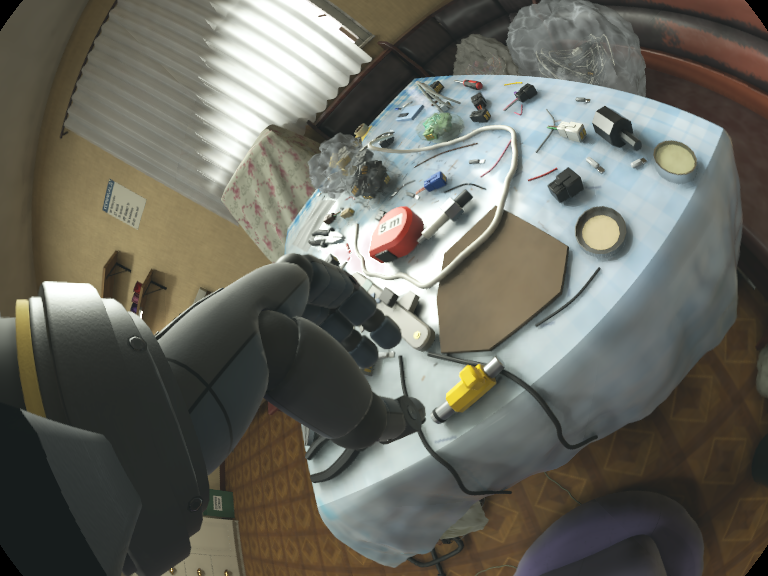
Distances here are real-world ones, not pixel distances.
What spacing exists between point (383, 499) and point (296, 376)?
258mm

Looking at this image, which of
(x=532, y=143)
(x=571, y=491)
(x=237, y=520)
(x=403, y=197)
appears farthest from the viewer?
(x=237, y=520)

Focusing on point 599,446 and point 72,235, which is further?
point 72,235

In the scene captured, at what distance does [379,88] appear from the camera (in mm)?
1037

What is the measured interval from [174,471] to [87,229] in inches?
90.19

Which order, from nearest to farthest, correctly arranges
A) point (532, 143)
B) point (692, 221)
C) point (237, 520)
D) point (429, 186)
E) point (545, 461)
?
point (692, 221), point (545, 461), point (532, 143), point (429, 186), point (237, 520)

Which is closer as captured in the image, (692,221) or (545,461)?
(692,221)

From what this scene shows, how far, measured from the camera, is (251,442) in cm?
212.1

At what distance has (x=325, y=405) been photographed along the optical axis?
71mm

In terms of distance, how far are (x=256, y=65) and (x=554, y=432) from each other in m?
1.52

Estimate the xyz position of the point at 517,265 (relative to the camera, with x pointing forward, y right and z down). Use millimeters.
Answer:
(221, 115, -19)

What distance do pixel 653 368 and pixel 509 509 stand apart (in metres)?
0.84

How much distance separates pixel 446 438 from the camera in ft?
0.68

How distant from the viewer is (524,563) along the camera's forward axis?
404 millimetres

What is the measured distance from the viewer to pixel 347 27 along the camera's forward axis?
94.7 cm

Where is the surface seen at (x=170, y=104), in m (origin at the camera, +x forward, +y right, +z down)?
(0.871, -1.054, -0.906)

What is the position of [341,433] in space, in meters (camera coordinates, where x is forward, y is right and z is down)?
(0.077, -0.013, 0.045)

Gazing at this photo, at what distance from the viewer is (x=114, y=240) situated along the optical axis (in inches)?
48.35

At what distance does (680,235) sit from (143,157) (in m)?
1.86

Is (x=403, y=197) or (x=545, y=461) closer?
(x=545, y=461)

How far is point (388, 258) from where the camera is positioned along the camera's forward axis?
1.142 feet

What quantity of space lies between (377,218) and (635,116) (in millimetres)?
371

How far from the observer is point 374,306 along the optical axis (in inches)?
6.00
